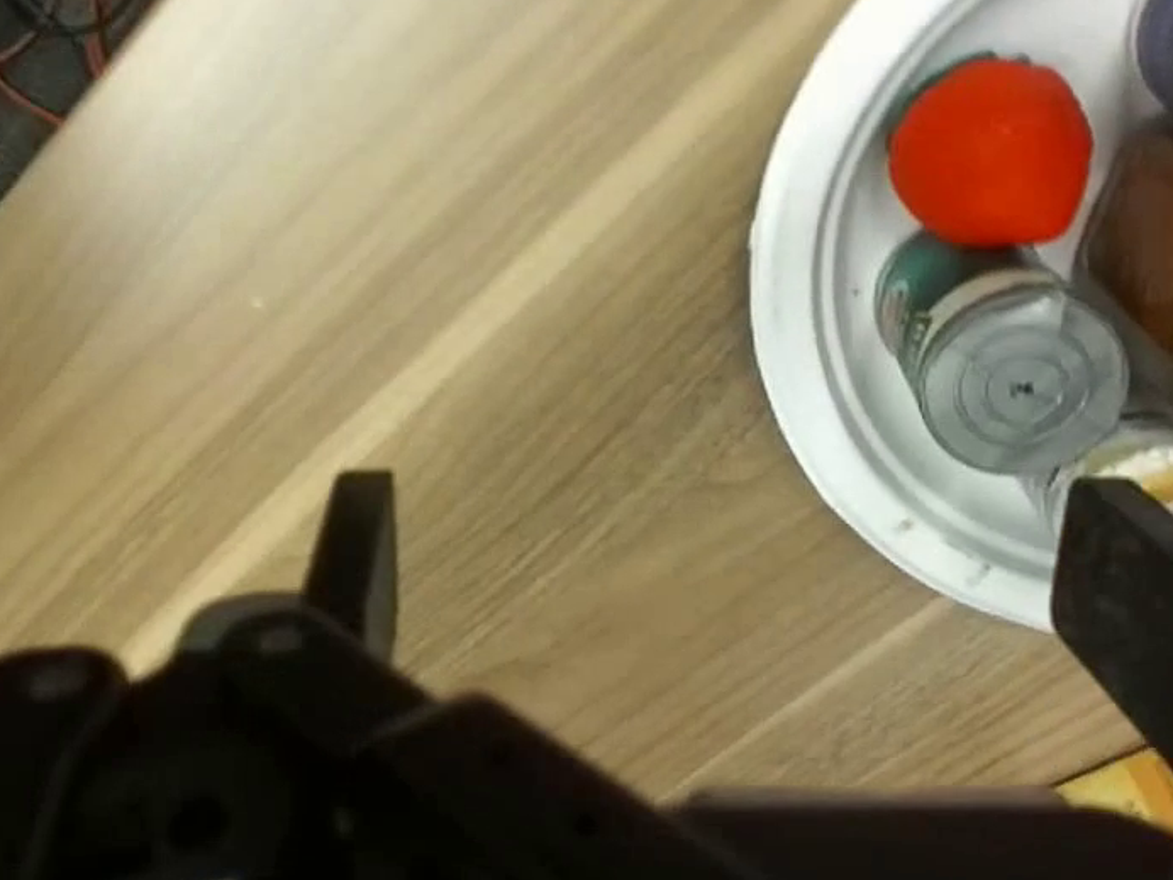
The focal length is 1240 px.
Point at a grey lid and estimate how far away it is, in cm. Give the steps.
Position in the image: (1022, 382)
Edges: (994, 295), (1051, 467)
Span in the image = sqrt((1051 - 994)**2 + (467 - 295)**2) = 181 px
Real span ~ 4.4 cm
Distance from the camera = focal length * real span / span in the image = 1240 * 4.4 / 181 = 30.1 cm
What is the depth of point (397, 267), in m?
0.358
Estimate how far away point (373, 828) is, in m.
0.093
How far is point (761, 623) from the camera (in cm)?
38.7
